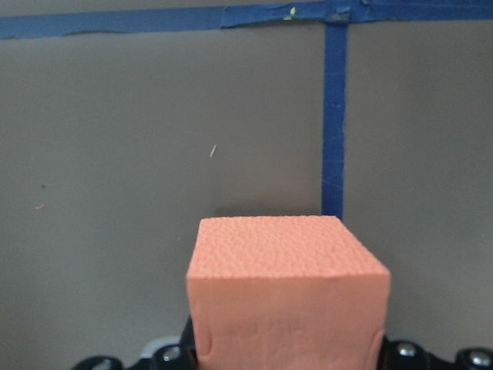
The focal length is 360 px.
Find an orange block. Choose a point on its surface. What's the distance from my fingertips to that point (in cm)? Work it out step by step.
Where the fingertips would meet: pixel (274, 315), depth ≈ 16.0 cm
Orange block: pixel (288, 294), depth ≈ 11.3 cm
Ahead = object depth - fingertip depth = 11.3 - 16.0 = -4.7 cm
Right of the fingertips ≈ 0.1 cm
Down from the fingertips ≈ -2.3 cm
Straight-line distance = √(ahead² + right² + down²) = √((-4.7)² + 0.1² + (-2.3)²) = 5.2 cm
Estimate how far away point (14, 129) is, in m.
0.169
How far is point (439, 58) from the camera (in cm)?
15.5
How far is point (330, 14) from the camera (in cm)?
15.4
